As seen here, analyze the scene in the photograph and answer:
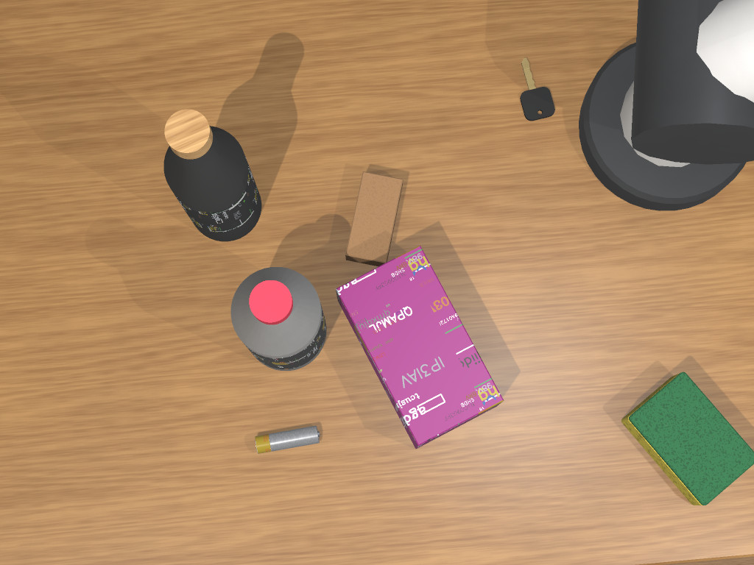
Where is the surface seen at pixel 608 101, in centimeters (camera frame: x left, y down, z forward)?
(-18.8, -14.7, 110.6)

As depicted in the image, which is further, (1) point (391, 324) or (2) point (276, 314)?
(1) point (391, 324)

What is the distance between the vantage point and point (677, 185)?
1095mm

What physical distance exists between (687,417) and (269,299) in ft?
1.145

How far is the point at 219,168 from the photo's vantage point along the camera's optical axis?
37.71 inches

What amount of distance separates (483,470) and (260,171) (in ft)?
1.007

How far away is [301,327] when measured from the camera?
38.65 inches

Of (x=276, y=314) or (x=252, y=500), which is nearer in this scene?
(x=276, y=314)

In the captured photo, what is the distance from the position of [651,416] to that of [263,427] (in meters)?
0.308

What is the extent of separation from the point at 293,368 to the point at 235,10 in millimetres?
311

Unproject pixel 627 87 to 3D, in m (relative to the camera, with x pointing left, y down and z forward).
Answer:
(-0.204, -0.159, 1.108)

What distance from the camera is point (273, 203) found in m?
1.128

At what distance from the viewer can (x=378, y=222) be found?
3.613ft

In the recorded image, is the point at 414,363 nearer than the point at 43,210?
Yes

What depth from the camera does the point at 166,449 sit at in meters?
1.096

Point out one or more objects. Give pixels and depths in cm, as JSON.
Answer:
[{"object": "box", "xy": [418, 346], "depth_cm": 104.2}]

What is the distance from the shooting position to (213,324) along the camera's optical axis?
111.2 centimetres

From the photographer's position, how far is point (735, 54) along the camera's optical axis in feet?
2.935
